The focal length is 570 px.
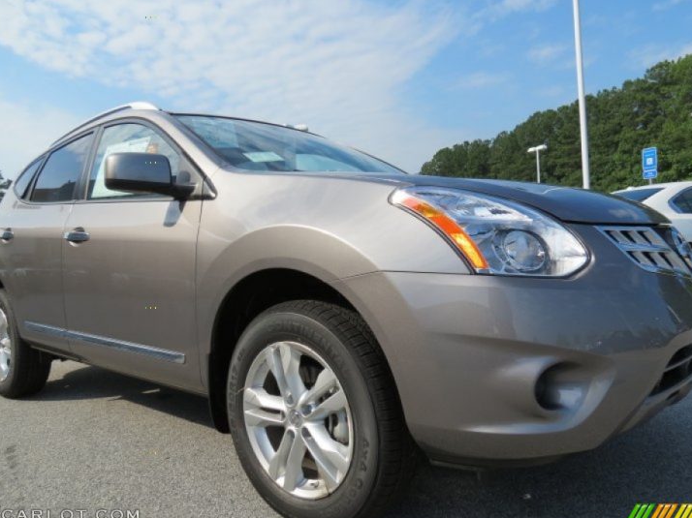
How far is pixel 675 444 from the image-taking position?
2565mm

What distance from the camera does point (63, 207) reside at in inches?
126

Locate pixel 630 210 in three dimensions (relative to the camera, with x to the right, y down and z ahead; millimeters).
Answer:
(1015, -173, 2053)

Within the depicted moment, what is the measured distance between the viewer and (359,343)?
5.85 ft

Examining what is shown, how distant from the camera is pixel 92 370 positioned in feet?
15.2

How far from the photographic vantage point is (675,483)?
2.22m

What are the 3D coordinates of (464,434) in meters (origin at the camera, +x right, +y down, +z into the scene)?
(0.34, 0.50, 1.63)

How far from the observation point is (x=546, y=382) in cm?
160

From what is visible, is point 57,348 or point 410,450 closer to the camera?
point 410,450

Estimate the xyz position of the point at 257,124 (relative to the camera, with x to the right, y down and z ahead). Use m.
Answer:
(-0.51, -0.77, 3.27)

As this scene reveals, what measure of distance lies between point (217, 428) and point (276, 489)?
1.46 ft

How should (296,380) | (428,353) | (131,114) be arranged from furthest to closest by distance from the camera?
(131,114), (296,380), (428,353)

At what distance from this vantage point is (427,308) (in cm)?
164

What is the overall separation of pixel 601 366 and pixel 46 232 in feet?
9.55

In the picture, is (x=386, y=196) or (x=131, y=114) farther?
(x=131, y=114)

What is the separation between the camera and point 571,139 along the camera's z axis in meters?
67.2

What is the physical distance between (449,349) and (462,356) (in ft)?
0.14

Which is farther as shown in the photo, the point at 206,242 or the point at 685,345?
the point at 206,242

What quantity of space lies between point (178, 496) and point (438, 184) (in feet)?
5.19

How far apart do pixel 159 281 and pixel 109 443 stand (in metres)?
1.01

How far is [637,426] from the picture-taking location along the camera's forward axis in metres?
1.75

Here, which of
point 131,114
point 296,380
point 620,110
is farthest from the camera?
point 620,110

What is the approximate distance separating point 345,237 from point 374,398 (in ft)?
1.65
